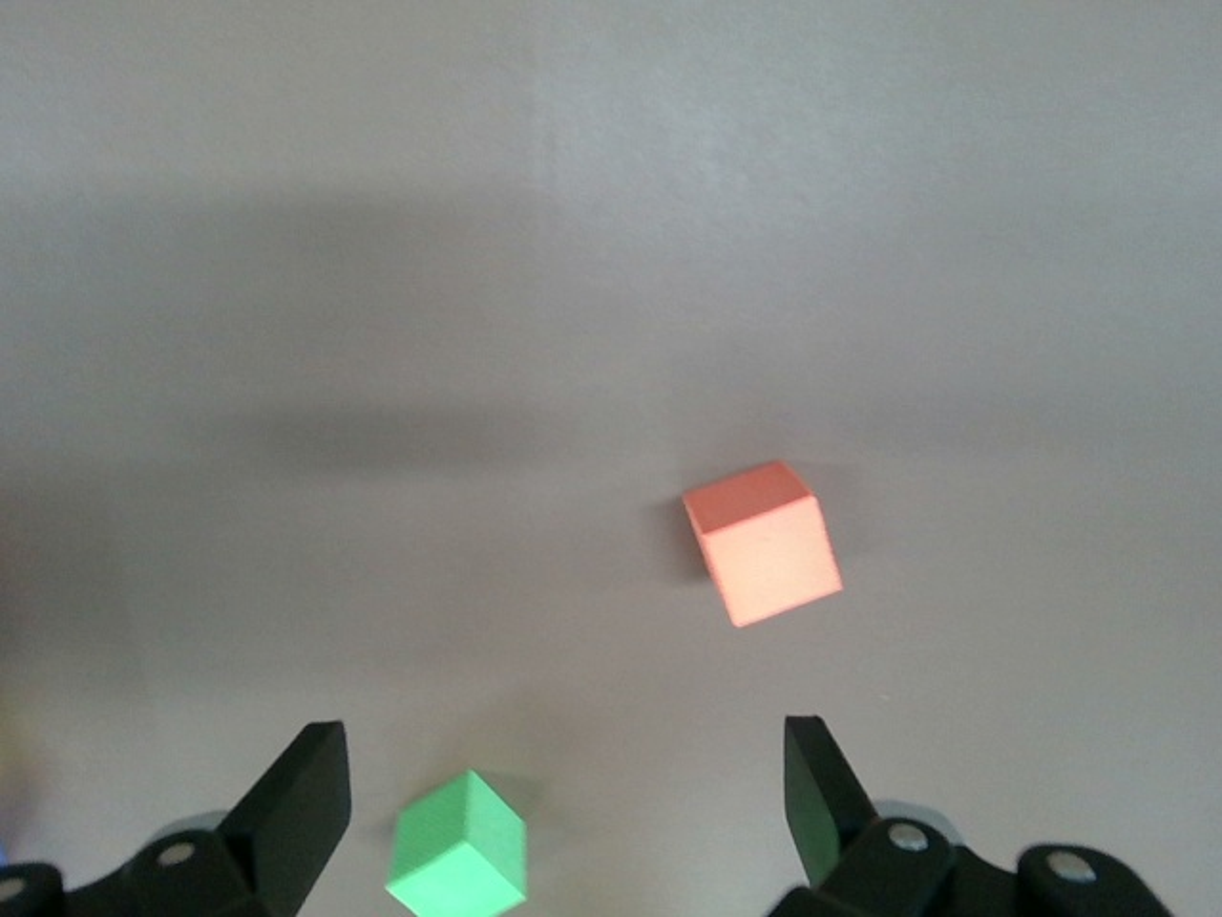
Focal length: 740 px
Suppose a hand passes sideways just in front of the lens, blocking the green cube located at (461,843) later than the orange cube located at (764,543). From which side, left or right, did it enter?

Right.

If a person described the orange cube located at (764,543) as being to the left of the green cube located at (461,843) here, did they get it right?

No.

